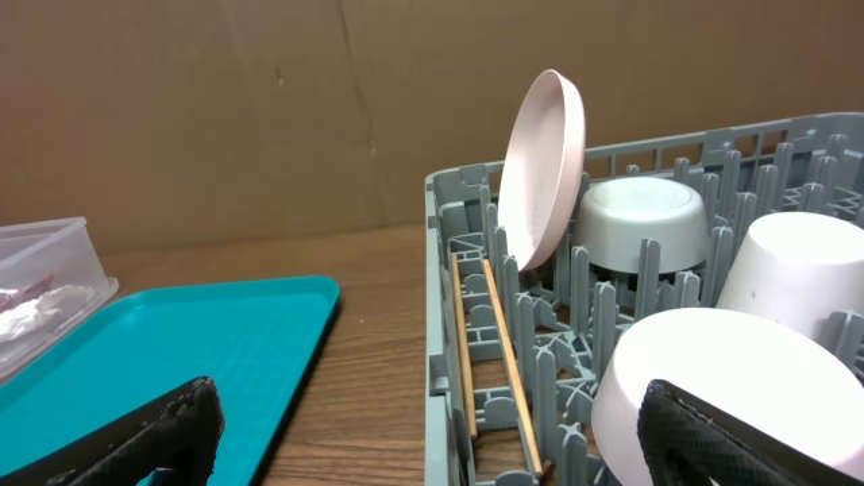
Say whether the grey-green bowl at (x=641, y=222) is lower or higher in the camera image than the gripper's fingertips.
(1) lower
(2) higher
(2)
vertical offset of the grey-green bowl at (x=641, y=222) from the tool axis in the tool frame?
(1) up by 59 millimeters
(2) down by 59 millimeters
(2)
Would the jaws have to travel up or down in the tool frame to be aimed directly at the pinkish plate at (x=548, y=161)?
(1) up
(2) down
(2)
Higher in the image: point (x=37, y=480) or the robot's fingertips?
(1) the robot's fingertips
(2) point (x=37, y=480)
(1)
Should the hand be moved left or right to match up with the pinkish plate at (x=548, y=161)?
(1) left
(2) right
(2)
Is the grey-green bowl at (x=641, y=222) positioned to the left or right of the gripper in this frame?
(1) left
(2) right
(2)
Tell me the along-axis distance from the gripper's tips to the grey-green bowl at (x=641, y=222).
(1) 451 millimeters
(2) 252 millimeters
(2)
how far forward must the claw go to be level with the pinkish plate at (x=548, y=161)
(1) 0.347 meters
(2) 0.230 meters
(1)
